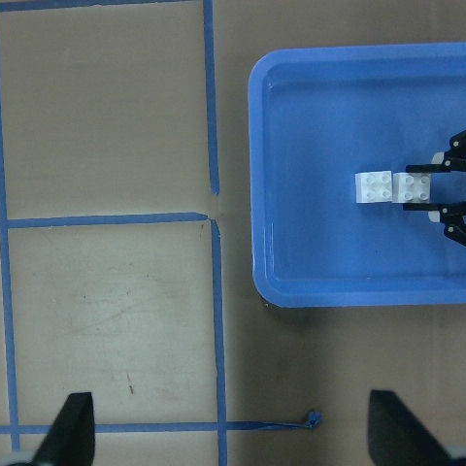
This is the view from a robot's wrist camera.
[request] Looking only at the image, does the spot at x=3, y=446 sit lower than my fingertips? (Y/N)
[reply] Y
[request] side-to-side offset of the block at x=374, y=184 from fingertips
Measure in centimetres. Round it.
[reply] right 17 cm
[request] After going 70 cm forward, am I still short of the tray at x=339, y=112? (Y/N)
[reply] N
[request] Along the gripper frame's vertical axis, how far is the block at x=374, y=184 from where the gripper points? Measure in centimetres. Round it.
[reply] up 8 cm
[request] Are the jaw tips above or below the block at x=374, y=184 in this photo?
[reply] below
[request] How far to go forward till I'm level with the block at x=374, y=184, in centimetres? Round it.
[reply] about 32 cm
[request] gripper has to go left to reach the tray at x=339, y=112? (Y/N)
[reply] N
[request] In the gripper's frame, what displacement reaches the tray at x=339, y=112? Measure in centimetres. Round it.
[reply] right 14 cm, then up 16 cm, then forward 35 cm
